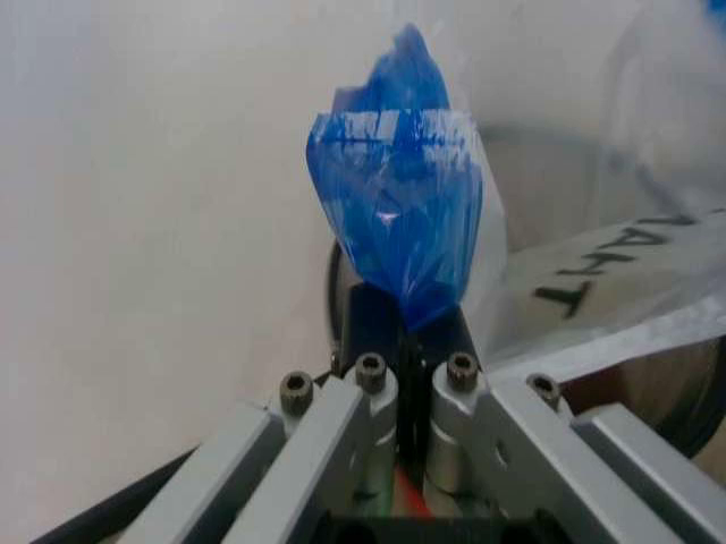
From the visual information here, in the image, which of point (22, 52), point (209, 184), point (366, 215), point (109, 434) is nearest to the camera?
point (366, 215)

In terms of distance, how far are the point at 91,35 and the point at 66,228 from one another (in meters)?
0.112

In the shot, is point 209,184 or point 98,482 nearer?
point 209,184

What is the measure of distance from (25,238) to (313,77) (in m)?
0.230

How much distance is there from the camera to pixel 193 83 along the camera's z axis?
255 millimetres

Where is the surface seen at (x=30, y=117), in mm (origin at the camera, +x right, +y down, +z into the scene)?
(-210, -75, 233)

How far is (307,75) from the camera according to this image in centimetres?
27.9

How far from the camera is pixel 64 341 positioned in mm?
320

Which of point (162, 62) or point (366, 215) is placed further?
point (162, 62)

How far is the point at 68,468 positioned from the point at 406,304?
0.460 meters

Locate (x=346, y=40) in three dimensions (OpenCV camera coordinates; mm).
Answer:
(-10, -132, 276)

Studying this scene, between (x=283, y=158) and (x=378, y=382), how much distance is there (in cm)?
24.2

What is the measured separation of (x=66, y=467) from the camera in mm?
395

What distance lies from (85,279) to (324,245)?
20.2 cm

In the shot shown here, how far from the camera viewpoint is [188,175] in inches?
11.23

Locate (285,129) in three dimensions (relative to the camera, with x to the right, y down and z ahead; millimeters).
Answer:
(-60, -87, 294)

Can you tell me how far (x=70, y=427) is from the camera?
369 mm

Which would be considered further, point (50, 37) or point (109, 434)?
point (109, 434)

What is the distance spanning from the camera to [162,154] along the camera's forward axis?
27.2cm

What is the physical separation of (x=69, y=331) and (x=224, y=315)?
0.126 metres

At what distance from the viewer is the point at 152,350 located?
0.357 meters

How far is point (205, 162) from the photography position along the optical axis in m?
0.285

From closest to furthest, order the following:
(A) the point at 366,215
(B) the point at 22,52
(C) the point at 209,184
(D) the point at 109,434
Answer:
(A) the point at 366,215 < (B) the point at 22,52 < (C) the point at 209,184 < (D) the point at 109,434
